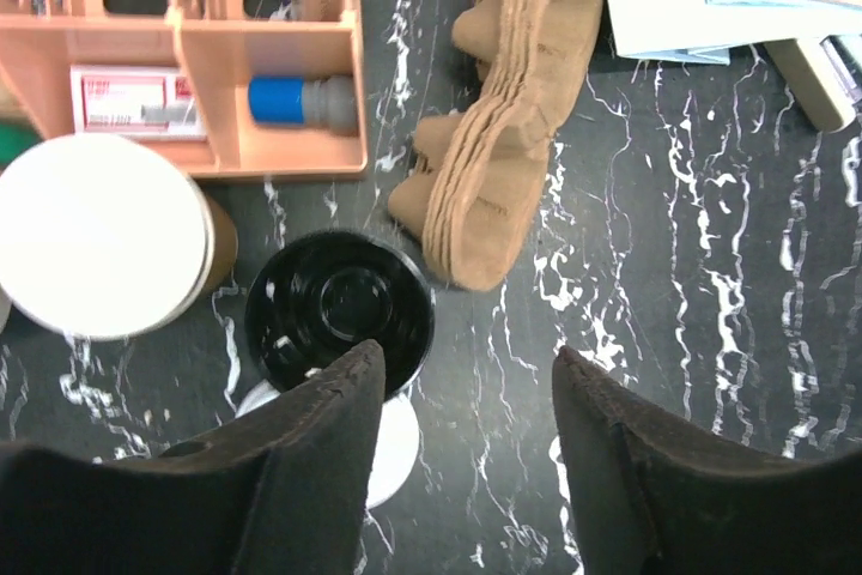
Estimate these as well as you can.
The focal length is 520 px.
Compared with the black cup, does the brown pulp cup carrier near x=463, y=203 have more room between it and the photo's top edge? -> no
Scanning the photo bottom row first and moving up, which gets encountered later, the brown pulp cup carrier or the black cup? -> the brown pulp cup carrier
